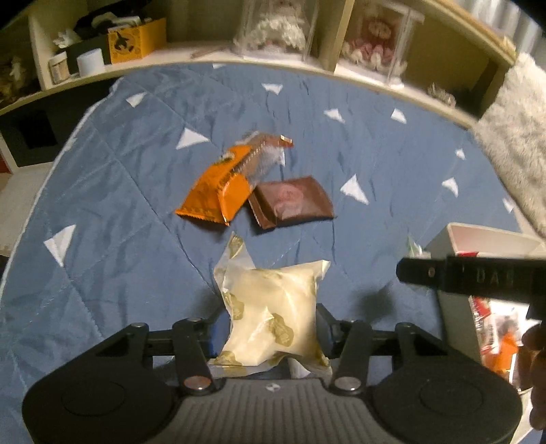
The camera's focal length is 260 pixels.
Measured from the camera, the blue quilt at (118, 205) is 21cm away.
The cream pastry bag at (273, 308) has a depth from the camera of 14cm.
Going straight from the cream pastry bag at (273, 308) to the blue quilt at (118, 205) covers 18cm.
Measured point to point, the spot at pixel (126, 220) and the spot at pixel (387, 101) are 51cm apart.
